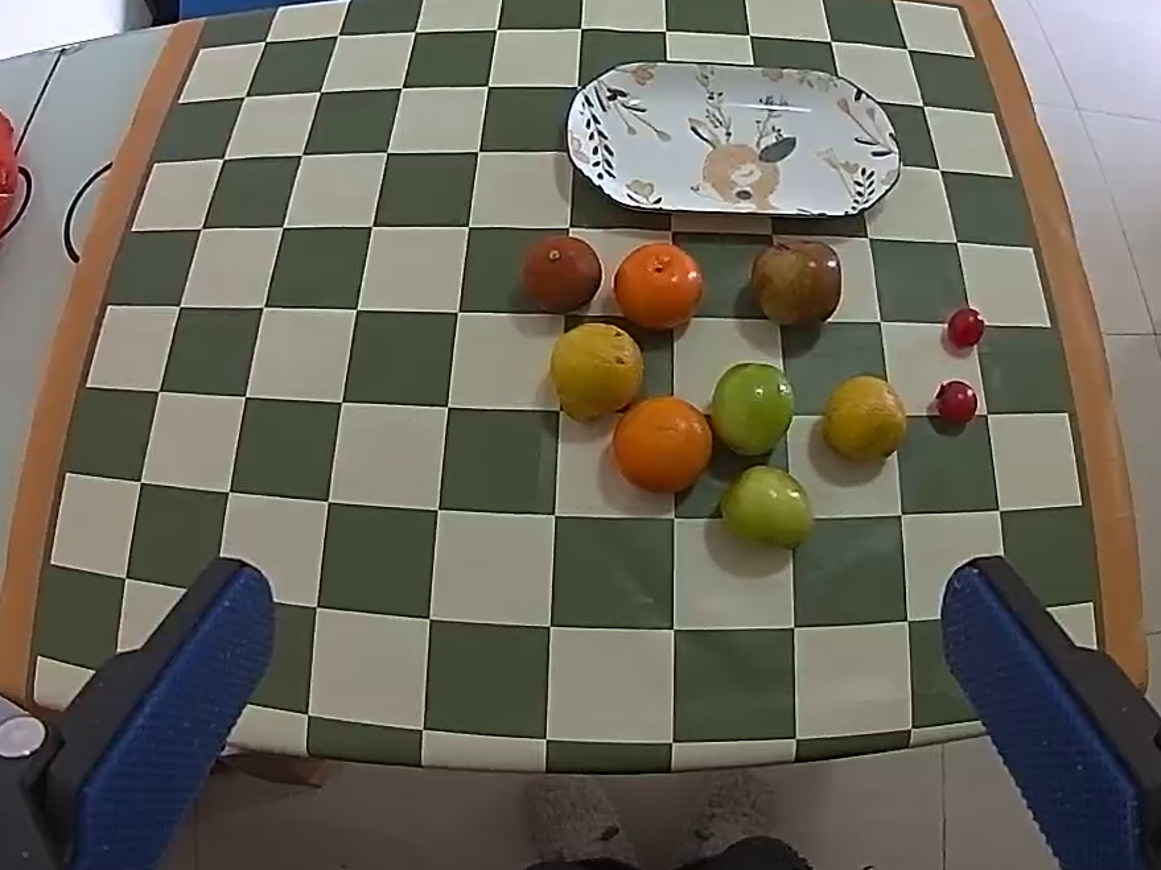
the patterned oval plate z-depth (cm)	66.0
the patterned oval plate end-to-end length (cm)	27.8
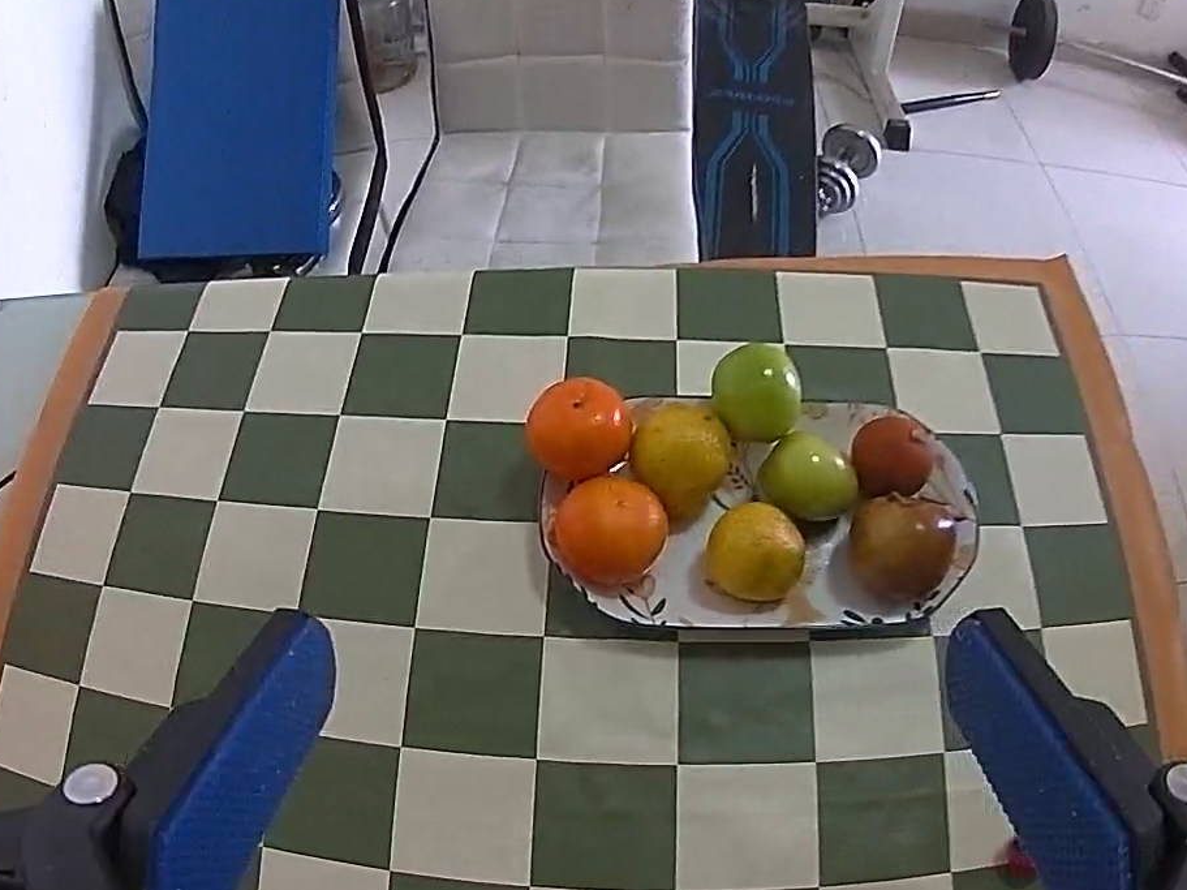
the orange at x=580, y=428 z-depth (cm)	45.6
